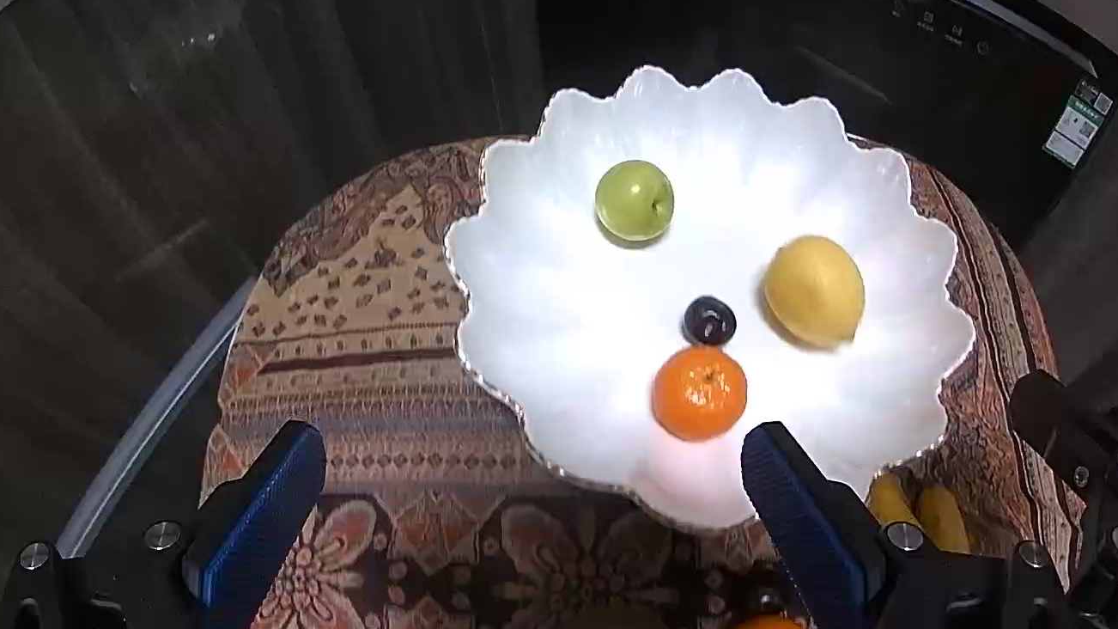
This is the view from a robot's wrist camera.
Q: Compared to the cloth located at (367,314), is the dark plum more to the left or to the right in this photo?
A: Right
Q: Left or right: which way does the dark plum travel to reach the white scalloped plate located at (539,296) in this shot?
A: Left
Q: Given that the cloth located at (367,314) won't move, must the orange mandarin go left or right to reach it?
A: Left
